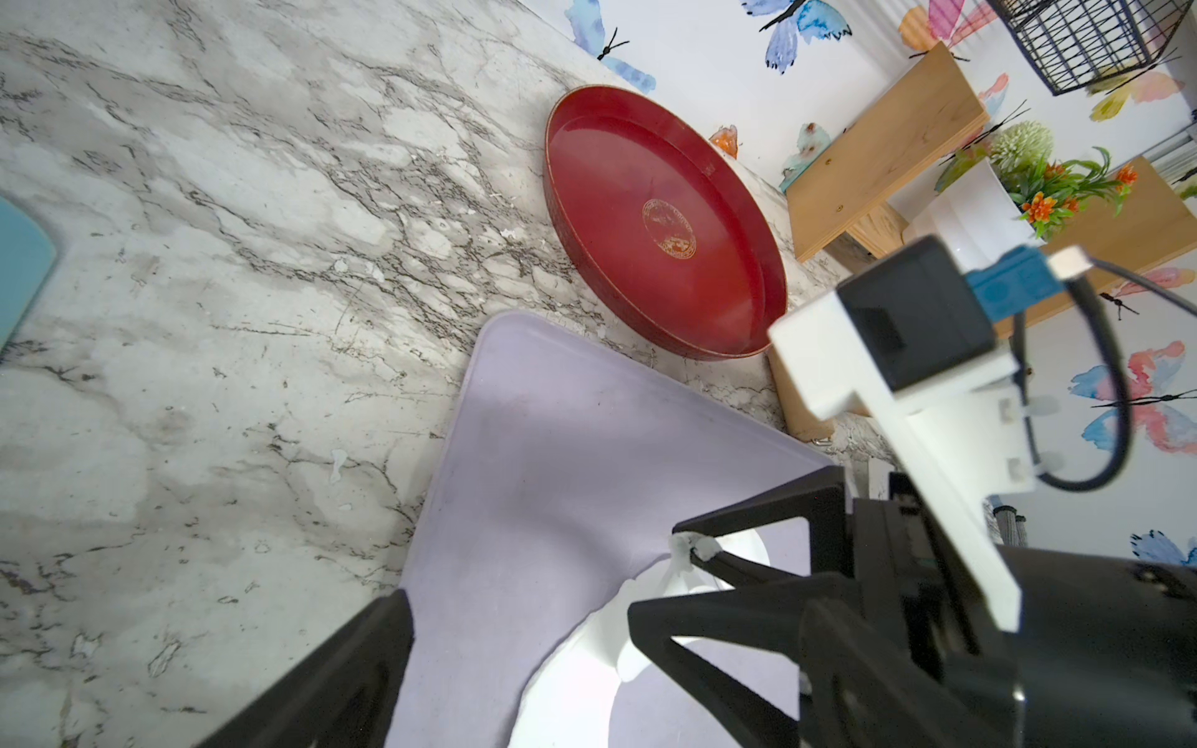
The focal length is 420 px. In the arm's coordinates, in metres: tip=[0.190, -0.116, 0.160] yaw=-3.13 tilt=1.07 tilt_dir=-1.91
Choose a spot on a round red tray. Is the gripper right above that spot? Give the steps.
Round red tray: pixel (658, 222)
Going straight down, the gripper lands at: (444, 624)
Gap right in the picture ≈ 0.153 m
Gap up in the picture ≈ 0.342 m
Picture right, in the arm's axes = (cos(yaw), sin(yaw)) = (cos(-3.13), sin(-3.13)) = (-1.000, -0.012)
Picture up, in the arm's axes = (-sin(yaw), cos(yaw)) = (0.012, -1.000)
Move = gap right × picture right + gap up × picture up = 0.153 × (-1.000, -0.012) + 0.342 × (0.012, -1.000) = (-0.149, -0.344) m
New position = tip + move = (0.190, -0.116) + (-0.149, -0.344) = (0.041, -0.460) m
Distance to move = √((-0.149)² + (-0.344)²) = 0.375 m
Lined up (within 0.02 m)? 0.375 ≥ 0.02, so no
